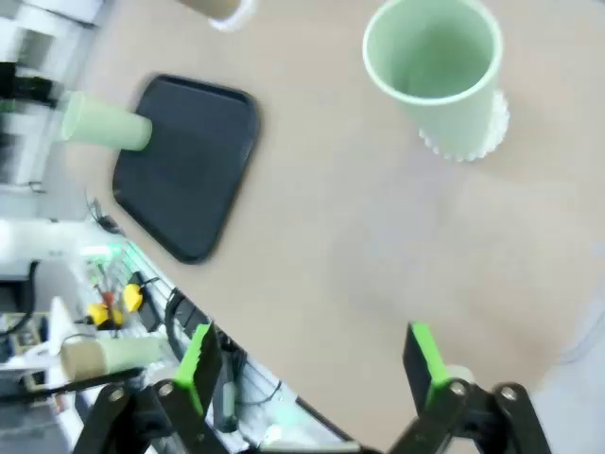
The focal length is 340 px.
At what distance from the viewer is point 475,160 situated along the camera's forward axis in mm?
302

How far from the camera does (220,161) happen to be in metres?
0.466

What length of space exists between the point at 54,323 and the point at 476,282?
1.349 m

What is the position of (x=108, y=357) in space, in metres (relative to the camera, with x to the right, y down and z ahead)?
(-0.418, 0.255, 0.619)

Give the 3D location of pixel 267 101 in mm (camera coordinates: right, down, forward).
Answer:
(-47, -181, 429)

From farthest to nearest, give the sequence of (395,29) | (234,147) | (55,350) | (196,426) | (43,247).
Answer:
(55,350) → (43,247) → (234,147) → (395,29) → (196,426)

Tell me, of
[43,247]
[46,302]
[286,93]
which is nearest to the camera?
[286,93]

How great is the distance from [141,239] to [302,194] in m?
0.334

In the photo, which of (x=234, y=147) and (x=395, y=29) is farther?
(x=234, y=147)

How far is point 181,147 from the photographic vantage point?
51.3cm

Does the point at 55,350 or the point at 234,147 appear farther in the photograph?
the point at 55,350

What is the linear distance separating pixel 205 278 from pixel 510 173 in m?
0.409

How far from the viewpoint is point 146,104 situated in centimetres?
57.8

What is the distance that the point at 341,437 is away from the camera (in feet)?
1.657

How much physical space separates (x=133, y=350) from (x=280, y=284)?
49.9 centimetres

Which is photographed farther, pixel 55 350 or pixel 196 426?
pixel 55 350

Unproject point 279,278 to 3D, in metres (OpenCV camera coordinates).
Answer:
(-0.029, 0.049, 0.412)

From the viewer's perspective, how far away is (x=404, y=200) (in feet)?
1.111

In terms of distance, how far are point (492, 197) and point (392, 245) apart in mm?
114

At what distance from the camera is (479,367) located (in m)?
0.288

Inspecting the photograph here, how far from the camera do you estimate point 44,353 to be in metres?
0.948

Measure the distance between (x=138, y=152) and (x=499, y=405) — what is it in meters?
0.654

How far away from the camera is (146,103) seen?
57.8 cm
